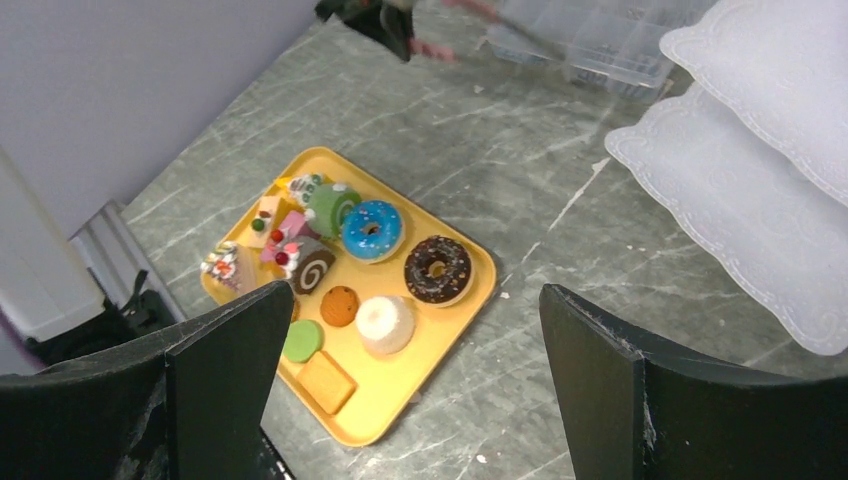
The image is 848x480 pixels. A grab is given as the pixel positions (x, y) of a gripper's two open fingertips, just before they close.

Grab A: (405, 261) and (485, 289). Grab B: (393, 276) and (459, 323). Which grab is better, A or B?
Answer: A

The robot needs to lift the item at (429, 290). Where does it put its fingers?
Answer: [[402, 283], [485, 268]]

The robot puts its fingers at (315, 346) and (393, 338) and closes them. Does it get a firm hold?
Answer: No

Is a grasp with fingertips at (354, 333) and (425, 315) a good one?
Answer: Yes

